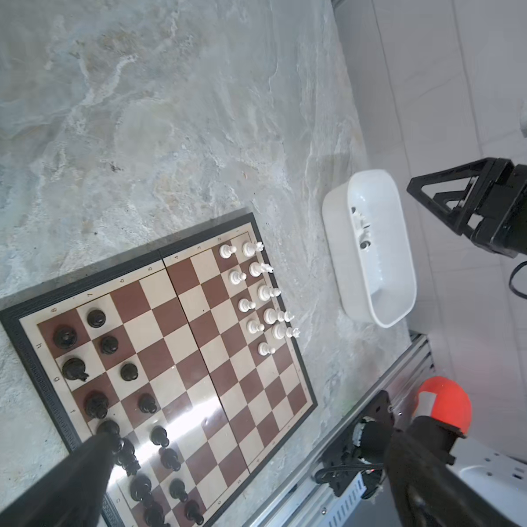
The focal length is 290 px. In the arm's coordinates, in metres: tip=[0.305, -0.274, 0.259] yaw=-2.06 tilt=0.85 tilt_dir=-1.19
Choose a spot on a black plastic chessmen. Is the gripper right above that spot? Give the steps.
Black plastic chessmen: pixel (75, 366)
Where the gripper would land: (99, 371)
Gap right in the image ≈ -0.021 m
Gap up in the image ≈ 0.006 m
Image right, in the arm's axes = (cos(yaw), sin(yaw)) = (cos(-2.06), sin(-2.06)) = (-0.470, -0.883)
Image up, in the arm's axes = (-sin(yaw), cos(yaw)) = (0.883, -0.470)
Move = gap right × image right + gap up × image up = -0.021 × (-0.470, -0.883) + 0.006 × (0.883, -0.470) = (0.015, 0.016) m
New position = tip + move = (0.305, -0.274) + (0.015, 0.016) = (0.320, -0.258) m
Distance to move = √(0.015² + 0.016²) = 0.022 m
Lined up (within 0.02 m)? 0.022 ≥ 0.02, so no
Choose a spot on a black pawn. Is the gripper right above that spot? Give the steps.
Black pawn: pixel (95, 317)
Where the gripper would land: (99, 371)
Gap right in the image ≈ -0.007 m
Gap up in the image ≈ 0.046 m
Image right, in the arm's axes = (cos(yaw), sin(yaw)) = (cos(-2.06), sin(-2.06)) = (-0.470, -0.883)
Image up, in the arm's axes = (-sin(yaw), cos(yaw)) = (0.883, -0.470)
Move = gap right × image right + gap up × image up = -0.007 × (-0.470, -0.883) + 0.046 × (0.883, -0.470) = (0.044, -0.015) m
New position = tip + move = (0.305, -0.274) + (0.044, -0.015) = (0.349, -0.289) m
Distance to move = √(0.044² + (-0.015)²) = 0.046 m
Lined up (within 0.02 m)? 0.046 ≥ 0.02, so no
